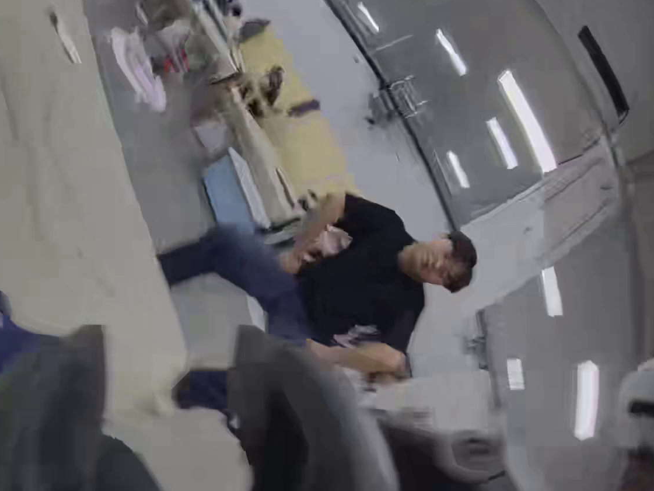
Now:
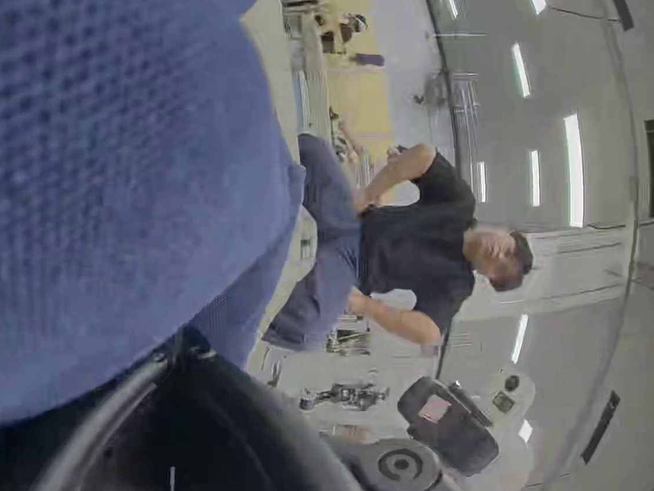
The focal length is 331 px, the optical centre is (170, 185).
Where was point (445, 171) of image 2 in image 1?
[360, 208]
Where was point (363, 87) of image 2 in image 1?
[308, 136]
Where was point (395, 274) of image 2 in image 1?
[346, 316]
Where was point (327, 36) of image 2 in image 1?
[254, 104]
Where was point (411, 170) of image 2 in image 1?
[328, 220]
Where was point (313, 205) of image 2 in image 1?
[246, 285]
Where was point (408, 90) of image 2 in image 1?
[358, 117]
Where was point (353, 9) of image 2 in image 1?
[269, 68]
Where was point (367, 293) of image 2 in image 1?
[327, 342]
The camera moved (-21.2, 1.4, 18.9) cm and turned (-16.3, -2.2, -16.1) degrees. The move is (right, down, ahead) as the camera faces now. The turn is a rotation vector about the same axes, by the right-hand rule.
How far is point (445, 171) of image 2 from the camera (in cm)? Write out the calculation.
In image 1: (360, 208)
Lens distortion: too large to triangulate
Depth by eye ≈ 87.5 cm
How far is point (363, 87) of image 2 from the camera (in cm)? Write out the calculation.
In image 1: (308, 136)
Lens distortion: too large to triangulate
Depth by eye ≈ 416.0 cm
